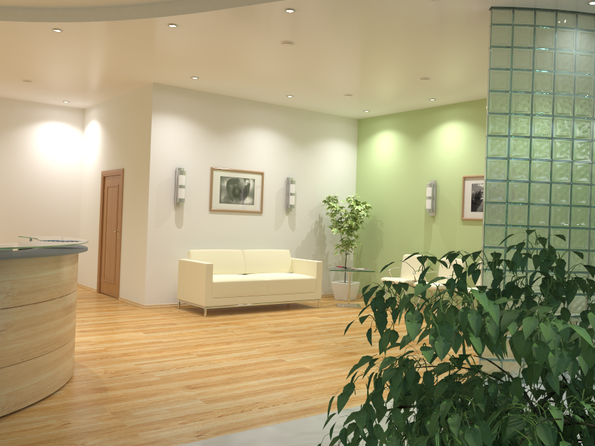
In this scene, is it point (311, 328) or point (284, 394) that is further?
point (311, 328)

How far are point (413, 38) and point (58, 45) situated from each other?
4147mm

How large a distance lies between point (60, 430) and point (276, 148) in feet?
23.1

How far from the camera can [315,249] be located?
10.9 meters

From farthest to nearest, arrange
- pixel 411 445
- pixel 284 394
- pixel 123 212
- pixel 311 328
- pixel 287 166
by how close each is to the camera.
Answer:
pixel 287 166
pixel 123 212
pixel 311 328
pixel 284 394
pixel 411 445

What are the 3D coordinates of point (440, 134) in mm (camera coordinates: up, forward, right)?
(1443, 9791, 2351)

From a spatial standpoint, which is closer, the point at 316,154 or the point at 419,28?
the point at 419,28

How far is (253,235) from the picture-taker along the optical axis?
397 inches

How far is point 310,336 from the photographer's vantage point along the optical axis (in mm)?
7200

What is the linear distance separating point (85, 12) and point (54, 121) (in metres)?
5.48

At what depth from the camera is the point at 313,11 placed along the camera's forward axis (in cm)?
566

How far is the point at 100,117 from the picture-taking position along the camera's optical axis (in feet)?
35.4

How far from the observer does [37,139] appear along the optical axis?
1108cm

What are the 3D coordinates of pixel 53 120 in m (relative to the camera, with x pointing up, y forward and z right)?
(1.89, 11.24, -4.49)

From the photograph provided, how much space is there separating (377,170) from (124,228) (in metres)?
4.53

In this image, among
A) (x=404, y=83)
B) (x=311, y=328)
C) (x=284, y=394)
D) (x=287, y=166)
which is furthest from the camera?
(x=287, y=166)

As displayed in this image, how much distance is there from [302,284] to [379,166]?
113 inches

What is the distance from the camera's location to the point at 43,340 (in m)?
4.44

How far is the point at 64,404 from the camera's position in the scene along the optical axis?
173 inches

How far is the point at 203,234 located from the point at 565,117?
5.84 m

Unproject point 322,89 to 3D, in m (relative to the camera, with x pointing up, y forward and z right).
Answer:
(1.99, 8.97, 0.38)

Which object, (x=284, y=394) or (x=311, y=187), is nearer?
(x=284, y=394)

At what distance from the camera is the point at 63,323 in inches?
187
